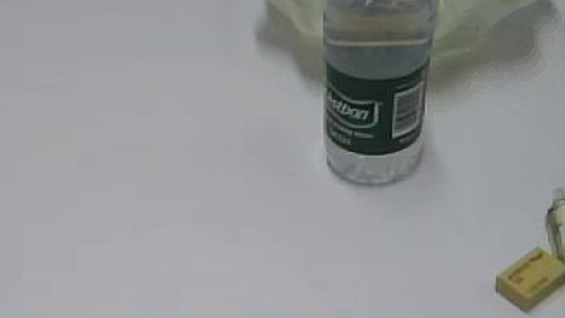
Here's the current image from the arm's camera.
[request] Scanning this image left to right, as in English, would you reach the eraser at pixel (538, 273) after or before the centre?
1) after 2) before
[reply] 1) after
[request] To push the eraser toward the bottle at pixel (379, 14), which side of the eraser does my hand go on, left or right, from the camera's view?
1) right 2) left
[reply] 1) right
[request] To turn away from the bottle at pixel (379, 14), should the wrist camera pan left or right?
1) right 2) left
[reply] 2) left
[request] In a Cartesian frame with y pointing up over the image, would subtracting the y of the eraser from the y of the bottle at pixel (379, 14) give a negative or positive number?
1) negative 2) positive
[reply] 2) positive
